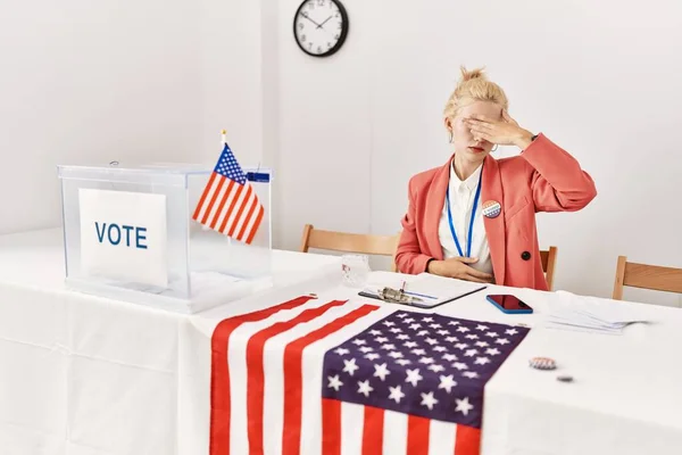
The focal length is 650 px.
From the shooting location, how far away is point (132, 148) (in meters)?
3.11

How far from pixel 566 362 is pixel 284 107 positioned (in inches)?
108

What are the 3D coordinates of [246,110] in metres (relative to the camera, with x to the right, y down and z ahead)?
(-0.52, -0.64, 3.60)

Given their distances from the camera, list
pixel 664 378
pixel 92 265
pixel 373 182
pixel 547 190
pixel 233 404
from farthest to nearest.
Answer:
pixel 373 182, pixel 547 190, pixel 92 265, pixel 233 404, pixel 664 378

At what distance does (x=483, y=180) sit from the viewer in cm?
222

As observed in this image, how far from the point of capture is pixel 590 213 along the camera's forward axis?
2955 millimetres

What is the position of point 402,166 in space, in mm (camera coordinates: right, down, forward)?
(319, -313, 3369)

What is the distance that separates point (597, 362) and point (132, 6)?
8.80 ft

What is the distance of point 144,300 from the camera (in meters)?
1.50

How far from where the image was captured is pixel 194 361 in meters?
1.38

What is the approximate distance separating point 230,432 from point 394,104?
233 cm

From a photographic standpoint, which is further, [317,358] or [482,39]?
[482,39]

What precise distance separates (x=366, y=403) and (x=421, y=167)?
226cm

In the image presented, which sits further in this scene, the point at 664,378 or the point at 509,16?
the point at 509,16

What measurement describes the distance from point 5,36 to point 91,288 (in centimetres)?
145

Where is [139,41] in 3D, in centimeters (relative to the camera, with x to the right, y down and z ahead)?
(-96, -88, 310)

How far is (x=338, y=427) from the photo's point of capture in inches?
47.5

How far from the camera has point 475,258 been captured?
7.14ft

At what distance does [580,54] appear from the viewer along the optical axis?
9.39 ft

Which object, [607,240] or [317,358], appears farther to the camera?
[607,240]

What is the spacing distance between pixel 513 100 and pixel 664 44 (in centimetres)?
66

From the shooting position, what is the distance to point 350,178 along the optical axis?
139 inches

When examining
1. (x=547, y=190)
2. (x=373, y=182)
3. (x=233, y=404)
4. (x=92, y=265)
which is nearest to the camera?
(x=233, y=404)
